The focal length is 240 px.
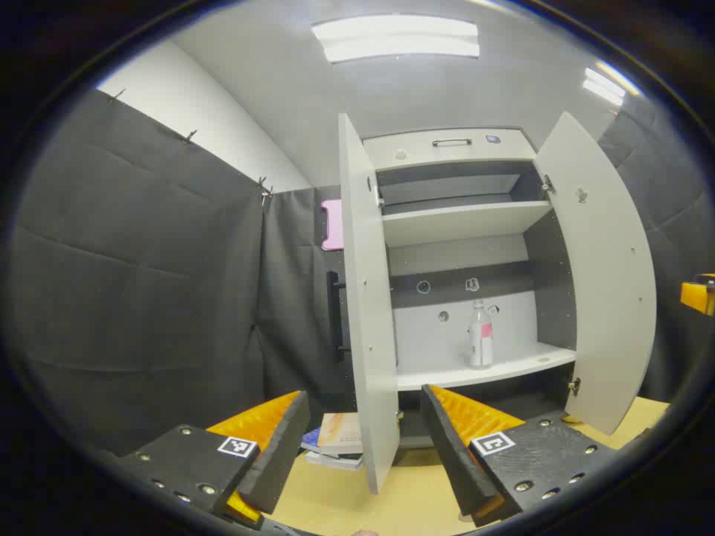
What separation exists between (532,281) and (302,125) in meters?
2.49

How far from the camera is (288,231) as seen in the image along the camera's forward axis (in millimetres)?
1164

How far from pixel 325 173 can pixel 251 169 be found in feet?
4.54

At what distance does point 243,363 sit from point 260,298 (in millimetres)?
362

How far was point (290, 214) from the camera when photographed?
3.928 feet

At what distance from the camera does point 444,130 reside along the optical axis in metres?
0.58

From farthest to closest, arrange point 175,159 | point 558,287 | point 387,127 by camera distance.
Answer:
point 387,127 > point 175,159 > point 558,287

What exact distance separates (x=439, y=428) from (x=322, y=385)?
38.33 inches

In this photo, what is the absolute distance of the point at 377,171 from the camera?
61.9 cm

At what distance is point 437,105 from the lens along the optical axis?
159.3 cm

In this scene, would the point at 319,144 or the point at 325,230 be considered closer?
the point at 325,230

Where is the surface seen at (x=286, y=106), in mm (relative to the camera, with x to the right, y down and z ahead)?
(-672, -1753, 1691)

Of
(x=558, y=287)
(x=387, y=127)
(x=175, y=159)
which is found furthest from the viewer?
(x=387, y=127)

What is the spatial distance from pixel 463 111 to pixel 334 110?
48.09 inches

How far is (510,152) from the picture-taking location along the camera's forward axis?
0.51 meters

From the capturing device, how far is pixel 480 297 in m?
0.72

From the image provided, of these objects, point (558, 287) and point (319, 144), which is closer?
point (558, 287)

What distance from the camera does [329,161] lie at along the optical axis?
8.870 feet

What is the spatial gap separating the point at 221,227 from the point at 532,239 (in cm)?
124.9

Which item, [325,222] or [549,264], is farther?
[325,222]

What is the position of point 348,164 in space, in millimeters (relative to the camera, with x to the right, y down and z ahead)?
(-13, -177, 329)

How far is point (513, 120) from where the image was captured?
4.967ft

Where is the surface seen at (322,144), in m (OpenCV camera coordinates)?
(-0.394, -1.599, 2.368)
